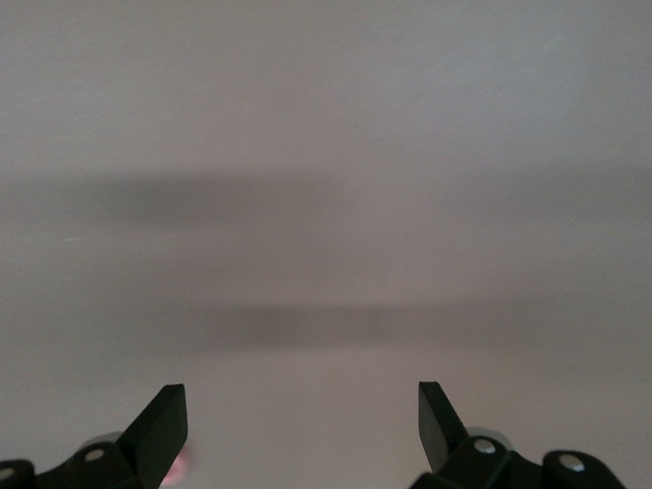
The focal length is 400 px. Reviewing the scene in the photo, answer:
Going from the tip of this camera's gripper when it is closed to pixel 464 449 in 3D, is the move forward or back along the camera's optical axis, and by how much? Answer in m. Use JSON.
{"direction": "back", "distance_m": 0.061}

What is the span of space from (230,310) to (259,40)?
0.533 ft

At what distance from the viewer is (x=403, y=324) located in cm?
26.1

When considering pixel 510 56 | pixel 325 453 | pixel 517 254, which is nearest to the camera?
pixel 510 56

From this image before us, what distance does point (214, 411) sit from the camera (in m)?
0.277

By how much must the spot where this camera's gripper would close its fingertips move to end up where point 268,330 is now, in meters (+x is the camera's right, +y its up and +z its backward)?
(-0.029, 0.004, -0.097)

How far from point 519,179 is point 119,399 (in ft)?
0.993

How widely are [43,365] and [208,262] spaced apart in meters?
0.139

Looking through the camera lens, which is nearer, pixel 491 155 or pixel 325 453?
pixel 491 155

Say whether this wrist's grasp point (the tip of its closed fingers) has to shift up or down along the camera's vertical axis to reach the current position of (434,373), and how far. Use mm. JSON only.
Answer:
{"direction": "down", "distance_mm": 28}

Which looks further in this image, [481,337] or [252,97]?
[481,337]

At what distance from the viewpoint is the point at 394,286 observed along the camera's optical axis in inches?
10.01

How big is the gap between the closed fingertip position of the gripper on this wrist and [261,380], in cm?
11.7

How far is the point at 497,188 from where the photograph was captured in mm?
239

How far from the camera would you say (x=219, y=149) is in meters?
0.230

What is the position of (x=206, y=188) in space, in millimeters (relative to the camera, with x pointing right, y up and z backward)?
(-73, 34, -236)

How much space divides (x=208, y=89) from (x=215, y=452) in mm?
249

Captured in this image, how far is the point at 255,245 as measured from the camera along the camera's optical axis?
246mm

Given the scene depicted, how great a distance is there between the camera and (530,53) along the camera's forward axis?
0.219 m

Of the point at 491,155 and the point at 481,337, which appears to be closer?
the point at 491,155

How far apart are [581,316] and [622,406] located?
3.28 inches

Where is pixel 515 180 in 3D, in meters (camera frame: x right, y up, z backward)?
(0.114, 0.040, -0.238)

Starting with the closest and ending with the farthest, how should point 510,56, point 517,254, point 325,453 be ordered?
point 510,56
point 517,254
point 325,453

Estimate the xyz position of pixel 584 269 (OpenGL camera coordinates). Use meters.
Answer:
(0.166, -0.015, -0.253)

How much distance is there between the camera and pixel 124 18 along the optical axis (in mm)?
211

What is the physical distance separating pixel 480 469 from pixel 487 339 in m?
0.185

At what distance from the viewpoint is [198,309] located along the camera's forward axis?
0.840 ft
